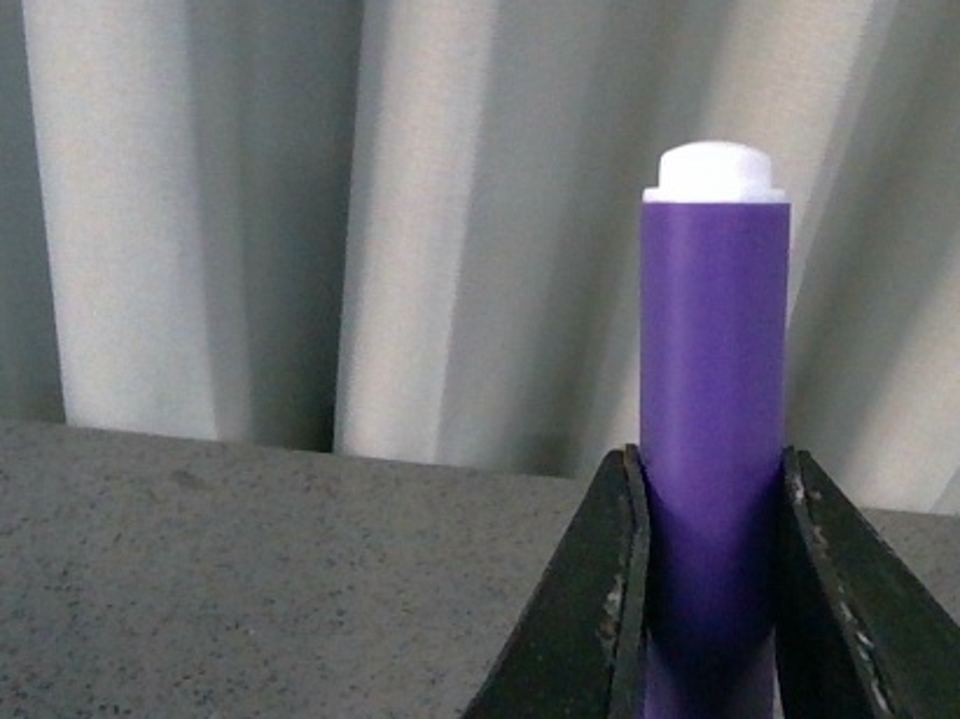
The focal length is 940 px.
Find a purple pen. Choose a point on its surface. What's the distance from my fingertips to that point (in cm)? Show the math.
Where the fingertips would meet: pixel (698, 487), depth ≈ 10.2 cm
Purple pen: pixel (713, 213), depth ≈ 8.8 cm
Ahead = object depth - fingertip depth = 8.8 - 10.2 = -1.4 cm
Right of the fingertips ≈ 0.0 cm
Down from the fingertips ≈ -2.9 cm
Distance = √(ahead² + right² + down²) = √((-1.4)² + 0.0² + (-2.9)²) = 3.2 cm
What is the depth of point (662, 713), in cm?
9.2
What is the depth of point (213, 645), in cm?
32.3
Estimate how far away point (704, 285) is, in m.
0.088
